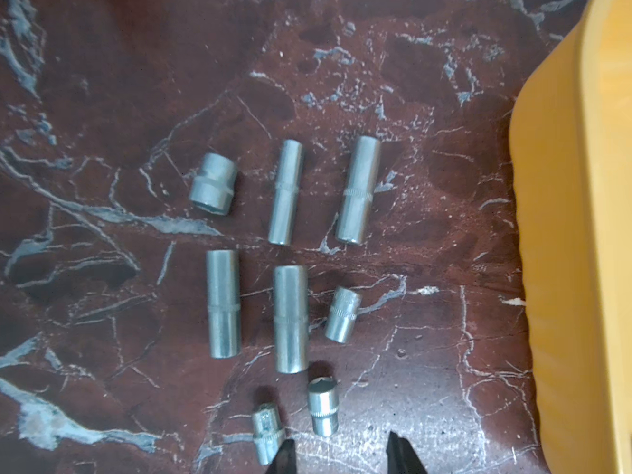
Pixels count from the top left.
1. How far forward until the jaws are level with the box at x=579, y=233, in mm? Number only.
46
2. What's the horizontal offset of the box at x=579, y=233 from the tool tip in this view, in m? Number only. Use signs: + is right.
0.084
